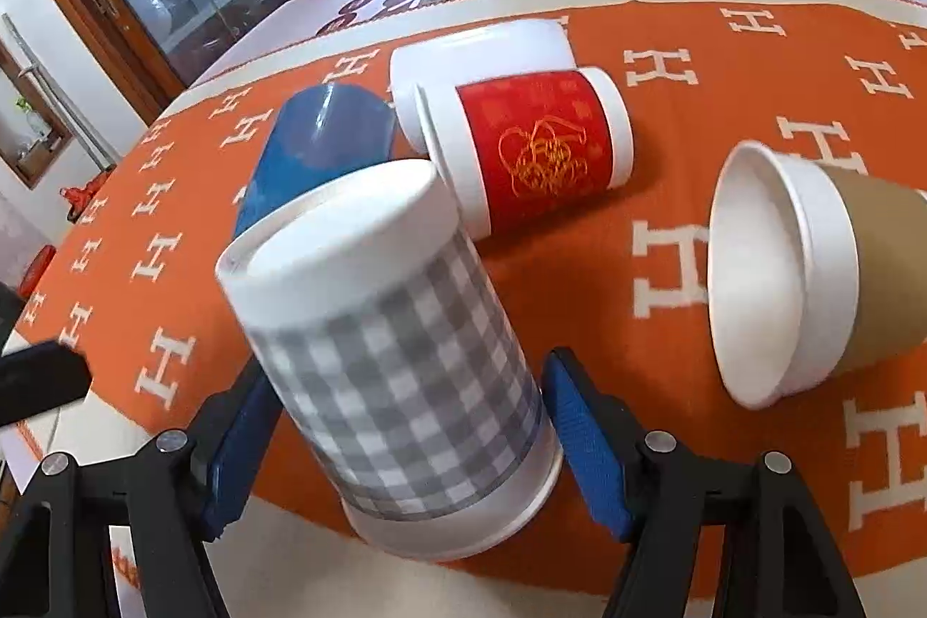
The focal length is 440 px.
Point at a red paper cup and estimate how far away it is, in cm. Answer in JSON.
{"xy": [524, 146], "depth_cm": 14.9}
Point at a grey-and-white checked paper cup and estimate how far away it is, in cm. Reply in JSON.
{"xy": [361, 297], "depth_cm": 7.2}
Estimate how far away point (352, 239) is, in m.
0.074
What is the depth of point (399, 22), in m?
0.420
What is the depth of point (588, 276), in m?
0.164
